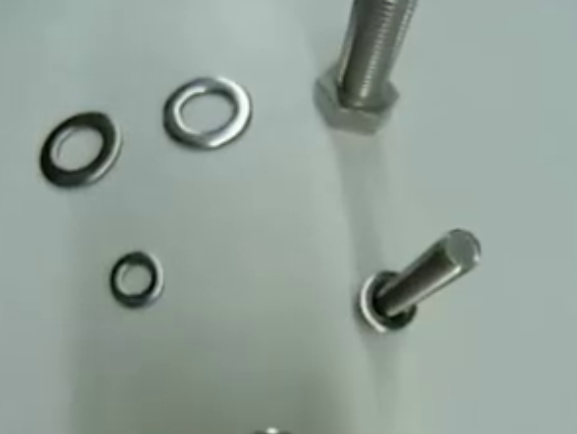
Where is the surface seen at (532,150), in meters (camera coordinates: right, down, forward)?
(0.112, -0.034, 0.167)

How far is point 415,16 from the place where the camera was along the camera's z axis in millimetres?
197

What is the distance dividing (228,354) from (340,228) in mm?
57

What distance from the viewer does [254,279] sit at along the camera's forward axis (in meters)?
0.135

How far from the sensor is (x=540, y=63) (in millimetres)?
194

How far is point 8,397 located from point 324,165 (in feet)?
0.470

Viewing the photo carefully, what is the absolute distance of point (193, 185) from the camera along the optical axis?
0.485ft

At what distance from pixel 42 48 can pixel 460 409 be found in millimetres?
248

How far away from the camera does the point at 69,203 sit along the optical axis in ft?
0.468

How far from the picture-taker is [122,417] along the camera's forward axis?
11.3cm

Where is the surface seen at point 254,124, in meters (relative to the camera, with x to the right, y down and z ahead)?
(-0.013, -0.036, 0.160)

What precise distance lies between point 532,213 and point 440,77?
2.88 inches

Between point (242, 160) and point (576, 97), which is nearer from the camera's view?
point (242, 160)

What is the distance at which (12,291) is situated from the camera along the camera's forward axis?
0.127 meters

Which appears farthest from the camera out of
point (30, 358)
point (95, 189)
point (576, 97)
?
point (576, 97)

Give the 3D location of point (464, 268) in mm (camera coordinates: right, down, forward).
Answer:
(37, 9, 81)

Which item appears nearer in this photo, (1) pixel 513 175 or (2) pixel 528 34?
(1) pixel 513 175

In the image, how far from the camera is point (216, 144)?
15.4 centimetres

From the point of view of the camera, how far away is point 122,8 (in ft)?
0.624

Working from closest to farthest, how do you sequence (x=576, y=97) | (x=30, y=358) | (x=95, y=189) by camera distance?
(x=30, y=358)
(x=95, y=189)
(x=576, y=97)

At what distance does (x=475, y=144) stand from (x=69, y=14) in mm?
215

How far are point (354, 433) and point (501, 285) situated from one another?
0.076 m

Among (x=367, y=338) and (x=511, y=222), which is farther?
(x=511, y=222)
